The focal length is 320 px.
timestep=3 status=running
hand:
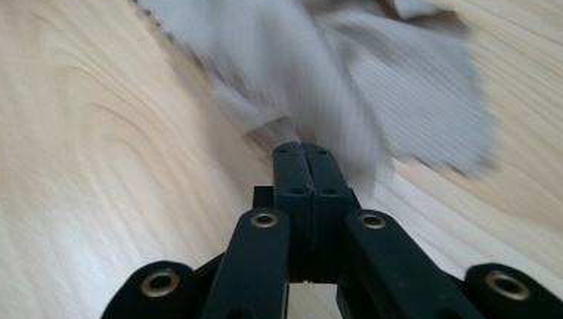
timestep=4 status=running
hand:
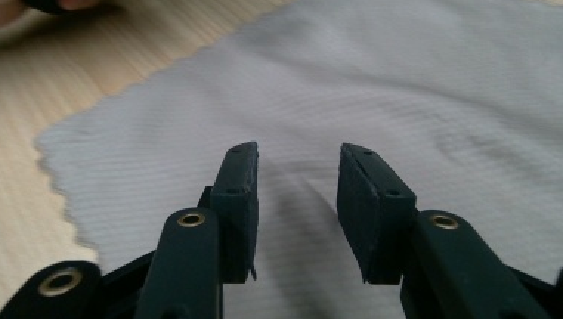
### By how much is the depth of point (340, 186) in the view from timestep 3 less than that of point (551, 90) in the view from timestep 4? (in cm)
6.9 cm

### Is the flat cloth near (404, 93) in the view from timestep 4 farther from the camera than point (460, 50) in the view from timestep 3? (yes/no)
No

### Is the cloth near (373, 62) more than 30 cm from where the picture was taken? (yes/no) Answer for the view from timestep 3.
No

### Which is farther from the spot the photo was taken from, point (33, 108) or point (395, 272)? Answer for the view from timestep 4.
Point (33, 108)

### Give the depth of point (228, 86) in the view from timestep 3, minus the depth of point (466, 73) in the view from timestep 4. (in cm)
-2.4 cm

